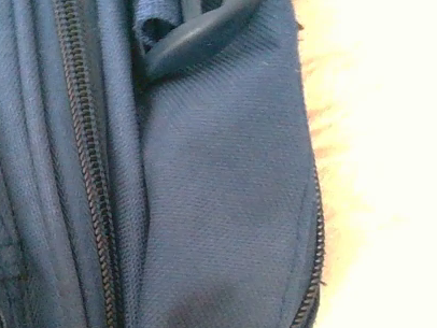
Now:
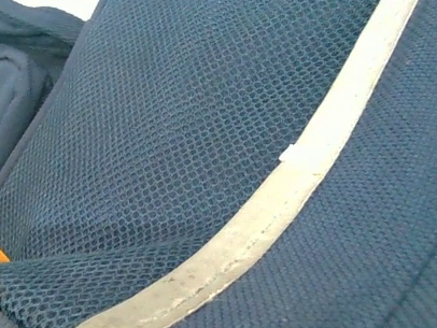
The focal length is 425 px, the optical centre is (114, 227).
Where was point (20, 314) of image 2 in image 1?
moved
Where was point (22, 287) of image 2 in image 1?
moved
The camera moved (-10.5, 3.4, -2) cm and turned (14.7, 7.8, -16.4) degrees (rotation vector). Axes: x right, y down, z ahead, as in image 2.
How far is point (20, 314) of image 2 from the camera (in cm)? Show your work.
Same point in image 1: it moved, so can't triangulate
Depth by eye ≈ 7.7 cm
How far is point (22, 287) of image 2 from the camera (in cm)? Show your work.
Same point in image 1: it moved, so can't triangulate
Depth by eye ≈ 8.3 cm
